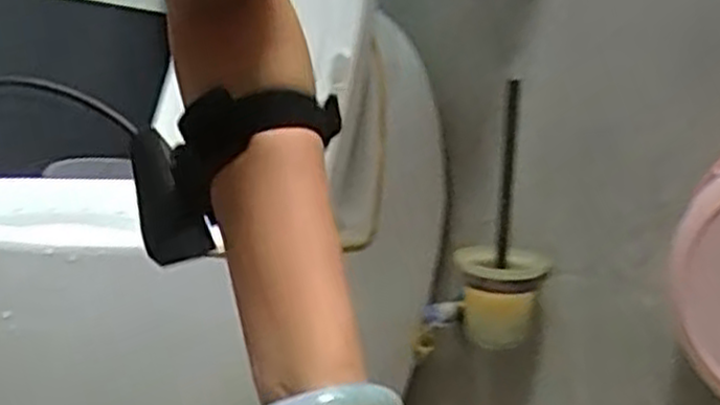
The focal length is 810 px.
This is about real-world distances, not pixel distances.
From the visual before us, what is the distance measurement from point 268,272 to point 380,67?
30.12 inches

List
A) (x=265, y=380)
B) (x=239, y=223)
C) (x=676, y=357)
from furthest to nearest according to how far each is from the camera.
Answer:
(x=676, y=357) > (x=239, y=223) > (x=265, y=380)

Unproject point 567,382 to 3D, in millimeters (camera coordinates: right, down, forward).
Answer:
(278, 240, 1077)

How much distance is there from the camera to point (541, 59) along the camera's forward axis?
42.03 inches

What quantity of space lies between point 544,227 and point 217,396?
49.5 cm

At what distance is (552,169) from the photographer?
1.119m

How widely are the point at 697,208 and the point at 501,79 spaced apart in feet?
1.109

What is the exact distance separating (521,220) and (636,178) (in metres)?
0.185

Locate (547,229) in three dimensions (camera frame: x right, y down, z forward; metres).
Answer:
(0.259, 0.038, 1.114)

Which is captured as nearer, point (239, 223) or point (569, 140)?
point (239, 223)

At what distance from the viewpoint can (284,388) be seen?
32.9cm

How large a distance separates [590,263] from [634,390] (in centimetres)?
17.0

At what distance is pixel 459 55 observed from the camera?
3.866ft

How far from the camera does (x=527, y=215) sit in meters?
1.136

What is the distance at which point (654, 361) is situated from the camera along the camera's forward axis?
1.002m

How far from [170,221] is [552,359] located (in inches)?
31.12

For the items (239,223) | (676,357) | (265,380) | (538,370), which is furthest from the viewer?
(538,370)

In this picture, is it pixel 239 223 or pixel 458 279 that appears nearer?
pixel 239 223

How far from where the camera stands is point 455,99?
1.182 m

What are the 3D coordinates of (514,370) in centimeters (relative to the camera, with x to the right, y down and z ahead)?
(20.6, 22.5, 107.7)

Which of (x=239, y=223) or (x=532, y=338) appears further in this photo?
(x=532, y=338)

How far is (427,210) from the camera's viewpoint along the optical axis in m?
1.191

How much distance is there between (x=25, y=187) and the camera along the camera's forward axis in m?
1.145
